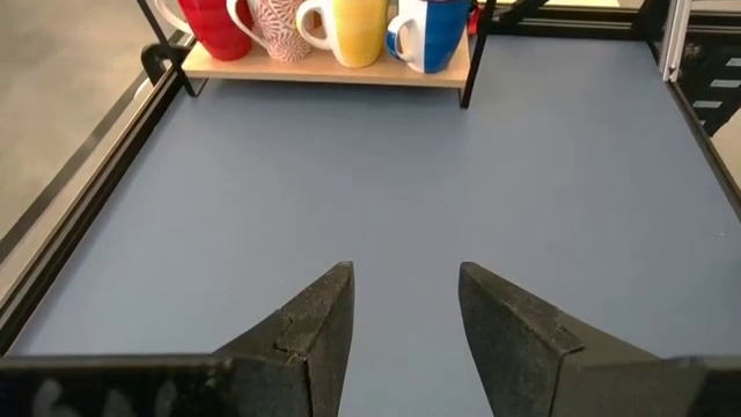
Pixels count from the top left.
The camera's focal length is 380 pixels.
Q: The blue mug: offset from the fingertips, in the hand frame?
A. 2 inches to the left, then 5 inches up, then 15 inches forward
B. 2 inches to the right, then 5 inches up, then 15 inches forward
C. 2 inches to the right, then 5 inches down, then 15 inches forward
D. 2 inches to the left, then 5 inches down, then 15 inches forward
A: B.
